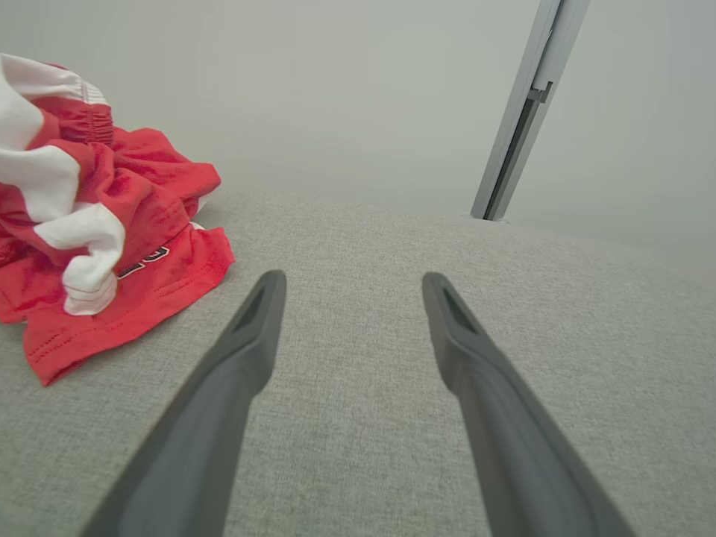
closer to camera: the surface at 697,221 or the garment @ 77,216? garment @ 77,216
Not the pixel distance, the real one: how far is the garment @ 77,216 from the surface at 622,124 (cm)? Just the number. 77.7
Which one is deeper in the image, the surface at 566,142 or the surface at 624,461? surface at 566,142
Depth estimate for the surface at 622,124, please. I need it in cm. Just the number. 61.0
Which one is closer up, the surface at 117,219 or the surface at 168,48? surface at 117,219
